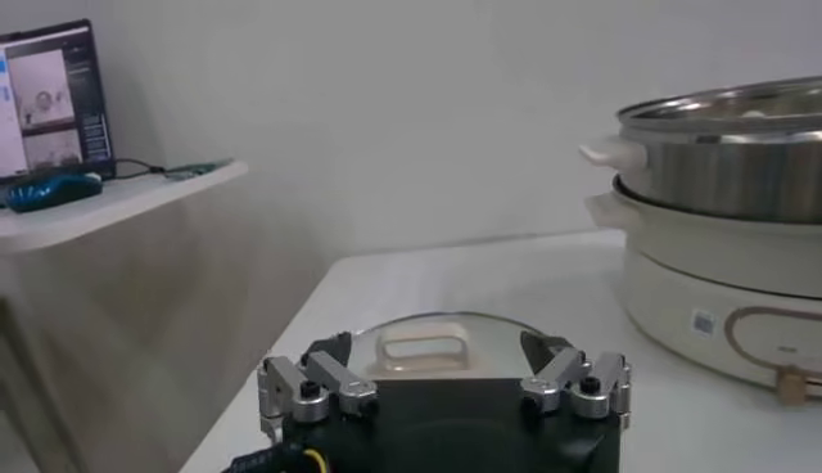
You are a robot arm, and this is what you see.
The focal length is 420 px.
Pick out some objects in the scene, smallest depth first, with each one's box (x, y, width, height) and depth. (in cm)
1. stainless steel steamer pot: [581, 77, 241, 147], 29.0 cm
2. white electric cooker: [623, 248, 199, 156], 32.0 cm
3. glass pot lid: [348, 312, 197, 67], 40.8 cm
4. glass pot lid: [618, 77, 204, 57], 46.4 cm
5. blue computer mouse: [5, 174, 98, 39], 47.0 cm
6. laptop: [0, 19, 116, 165], 72.4 cm

